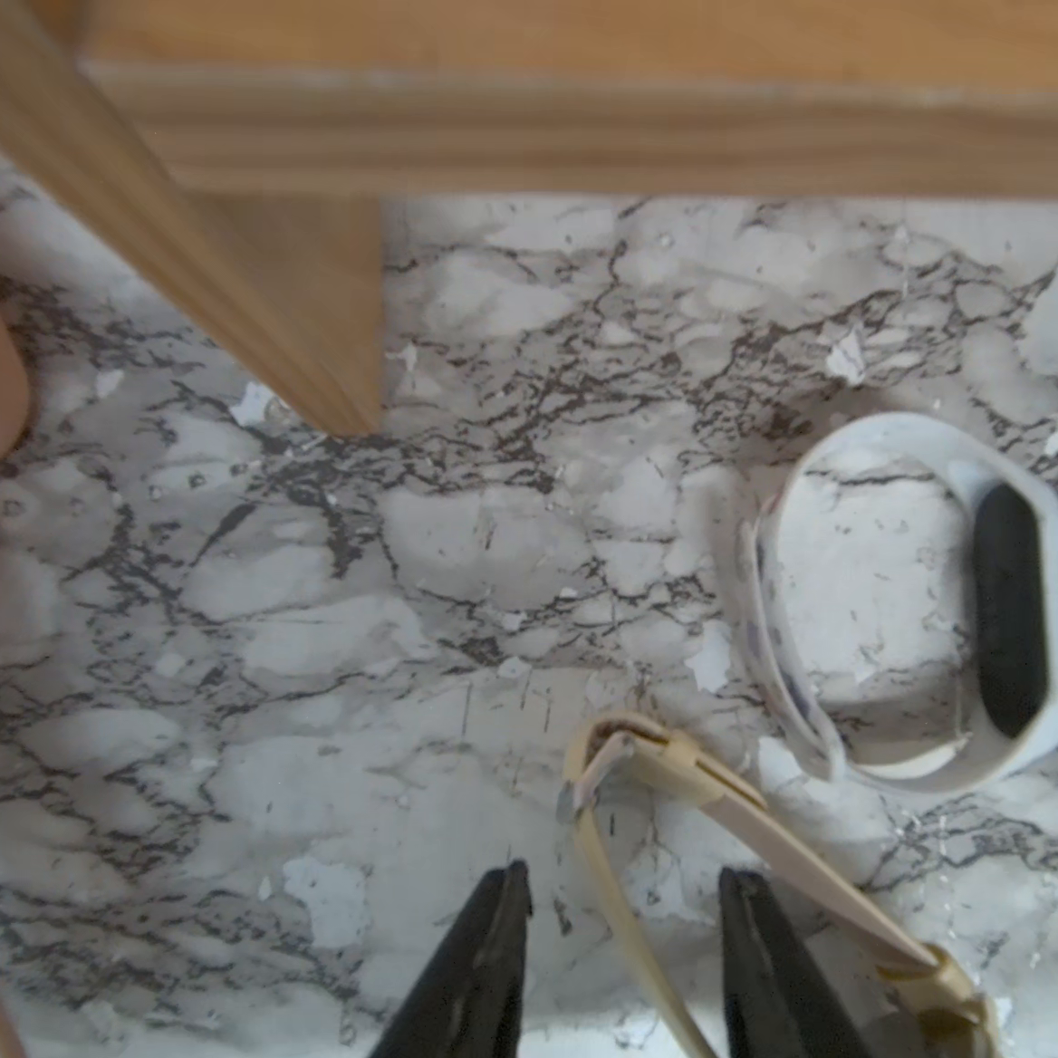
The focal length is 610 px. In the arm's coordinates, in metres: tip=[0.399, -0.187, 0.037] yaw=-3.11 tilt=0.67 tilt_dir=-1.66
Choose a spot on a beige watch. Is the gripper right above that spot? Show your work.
Beige watch: pixel (683, 781)
Where the gripper would land: (607, 858)
Offset right in the image ≈ 0.013 m
Offset up in the image ≈ 0.014 m
Image right, in the arm's axes = (cos(yaw), sin(yaw)) = (cos(-3.11), sin(-3.11)) = (-1.000, -0.032)
Image up, in the arm's axes = (-sin(yaw), cos(yaw)) = (0.032, -1.000)
Move = offset right · image right + offset up · image up = 0.013 · (-1.000, -0.032) + 0.014 · (0.032, -1.000) = (-0.013, -0.014) m
Target = tip + move = (0.399, -0.187) + (-0.013, -0.014) = (0.386, -0.201) m
Distance to move = √((-0.013)² + (-0.014)²) = 0.019 m
Lined up (within 0.02 m)? 0.019 < 0.02, so yes
